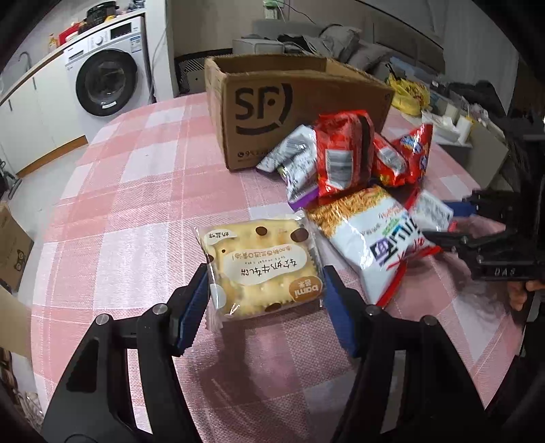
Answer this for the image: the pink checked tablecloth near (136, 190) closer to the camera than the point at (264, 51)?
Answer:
yep
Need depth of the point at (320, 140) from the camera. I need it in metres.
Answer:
The point at (320, 140) sits about 0.152 metres away.
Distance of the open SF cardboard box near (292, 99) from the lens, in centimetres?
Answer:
I'd estimate 17.9 centimetres.
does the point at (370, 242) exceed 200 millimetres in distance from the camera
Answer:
nope
